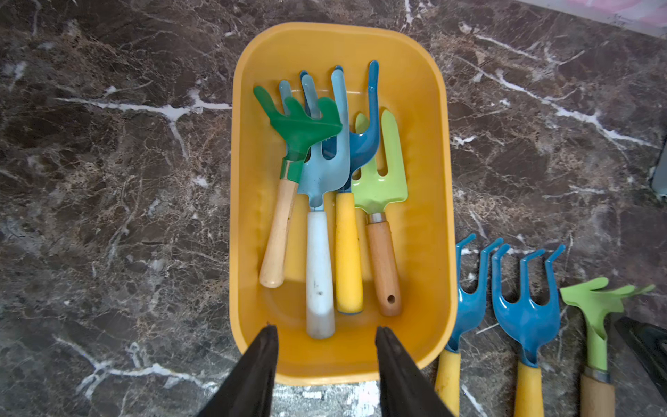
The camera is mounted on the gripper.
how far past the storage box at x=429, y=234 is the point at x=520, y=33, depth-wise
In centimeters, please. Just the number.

8

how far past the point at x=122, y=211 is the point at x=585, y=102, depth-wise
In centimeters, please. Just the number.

7

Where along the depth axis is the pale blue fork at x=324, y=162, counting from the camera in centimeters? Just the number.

22

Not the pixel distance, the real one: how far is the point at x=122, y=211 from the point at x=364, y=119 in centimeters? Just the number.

24

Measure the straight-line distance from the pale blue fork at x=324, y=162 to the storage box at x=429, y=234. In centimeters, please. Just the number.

11

